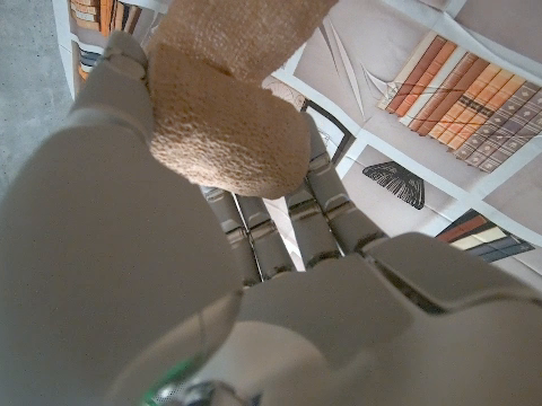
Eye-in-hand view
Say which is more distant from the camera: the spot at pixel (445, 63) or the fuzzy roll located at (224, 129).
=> spot at pixel (445, 63)
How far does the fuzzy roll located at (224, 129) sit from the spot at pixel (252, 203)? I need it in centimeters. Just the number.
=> 4.5
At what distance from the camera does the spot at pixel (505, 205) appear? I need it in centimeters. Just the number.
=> 41.7
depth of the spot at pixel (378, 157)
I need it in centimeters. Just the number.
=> 46.1
